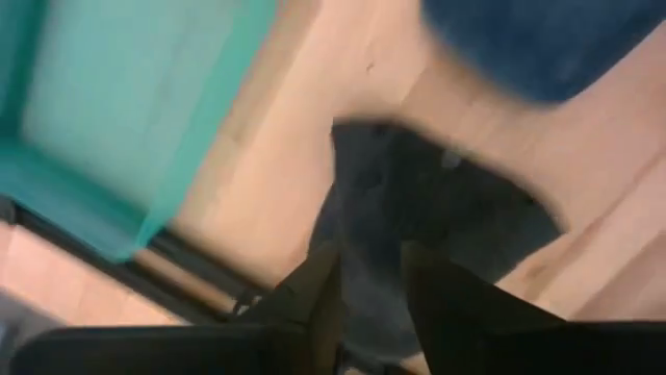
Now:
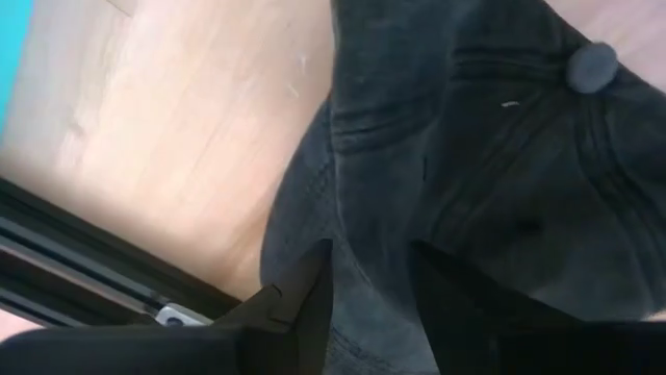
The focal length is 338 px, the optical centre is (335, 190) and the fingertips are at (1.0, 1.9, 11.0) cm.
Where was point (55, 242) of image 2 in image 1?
[194, 264]
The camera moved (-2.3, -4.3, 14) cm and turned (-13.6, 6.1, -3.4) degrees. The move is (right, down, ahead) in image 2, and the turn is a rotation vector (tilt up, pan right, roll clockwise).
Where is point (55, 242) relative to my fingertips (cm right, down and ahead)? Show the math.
In image 1: (194, 264)
Lens distortion: small
Without the rotation = (194, 264) rotated by (13.6, -6.1, 3.4) degrees = (151, 174)
Disparity in x = 151 − 55 = 96 px
Pixels from centre = 151 − 335 = -184 px
Depth = (focal length × move right − pixels from centre × move ahead) / disparity = (338 × (-2.3) − (-184) × 14) / 96 = (-777.4 − (-2576)) / 96 = 1798.6 / 96 = 18.7 cm
Right of the camera ≈ -15.7 cm
Down from the camera ≈ 2.9 cm
Offset = (right, down, depth) − fingertips = (-15.7, 2.9, 18.7) − (1.0, 1.9, 11.0) = (-16.7, 1.0, 7.7) cm
Would the fingertips close on that exact spot? no
